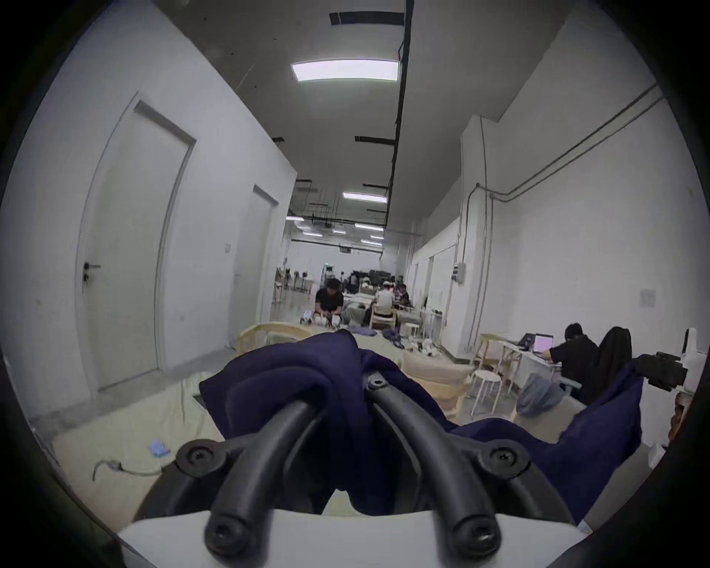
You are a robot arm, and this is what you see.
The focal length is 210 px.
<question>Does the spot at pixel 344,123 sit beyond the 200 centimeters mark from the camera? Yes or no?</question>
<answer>Yes.</answer>
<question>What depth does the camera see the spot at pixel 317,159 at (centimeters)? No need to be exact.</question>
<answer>667 centimeters.</answer>
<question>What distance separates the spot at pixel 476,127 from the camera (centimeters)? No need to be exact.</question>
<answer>336 centimeters.</answer>
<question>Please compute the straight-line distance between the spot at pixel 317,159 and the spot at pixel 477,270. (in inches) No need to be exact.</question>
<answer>254 inches.</answer>
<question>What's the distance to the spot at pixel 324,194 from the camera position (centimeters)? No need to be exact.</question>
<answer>854 centimeters.</answer>
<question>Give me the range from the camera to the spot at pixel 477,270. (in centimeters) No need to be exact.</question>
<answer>344 centimeters.</answer>
